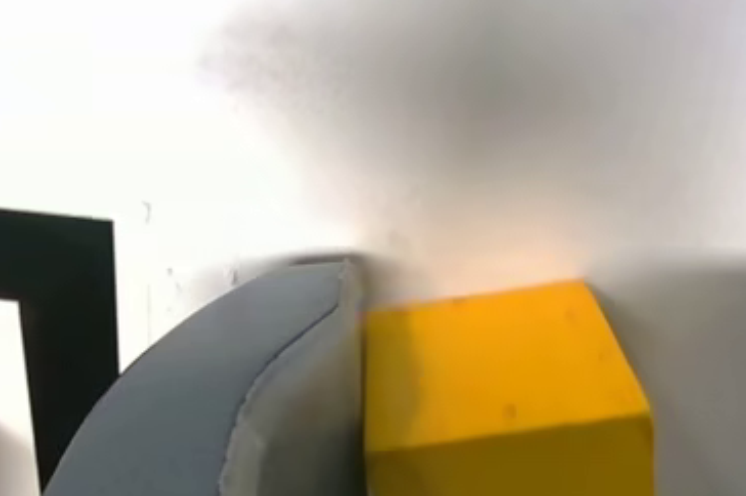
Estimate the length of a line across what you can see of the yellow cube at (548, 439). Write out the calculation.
True size ~ 4.0 cm
Edge pixels: (365, 446), (650, 436)
Size in the image = sqrt((650 - 365)**2 + (446 - 436)**2) = 285 px
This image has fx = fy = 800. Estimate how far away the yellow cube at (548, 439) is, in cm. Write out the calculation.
Depth = focal length * true size / size in the image = 800 * 4.0 / 285 = 11.2 cm
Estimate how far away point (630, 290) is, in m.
0.142
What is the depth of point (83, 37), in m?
0.122
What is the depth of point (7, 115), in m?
0.128
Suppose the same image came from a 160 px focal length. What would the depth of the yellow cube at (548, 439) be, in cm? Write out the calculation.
Depth = focal length * true size / size in the image = 160 * 4.0 / 285 = 2.2 cm
